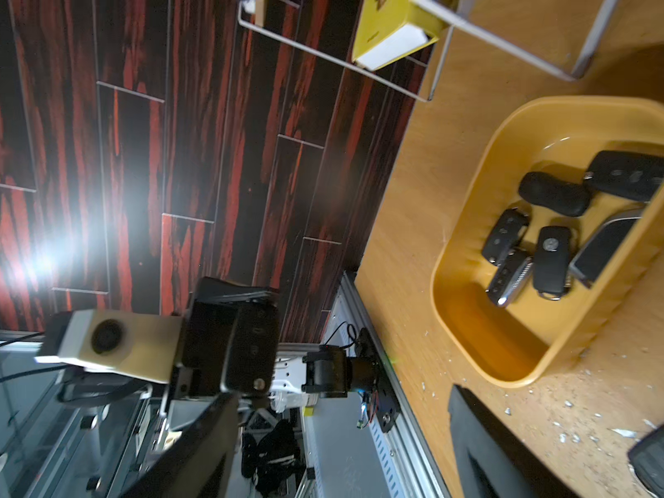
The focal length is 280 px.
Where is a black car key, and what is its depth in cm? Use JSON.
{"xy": [626, 175], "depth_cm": 22.7}
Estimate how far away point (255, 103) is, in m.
0.594
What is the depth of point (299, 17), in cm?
54.7
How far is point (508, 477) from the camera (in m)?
0.066
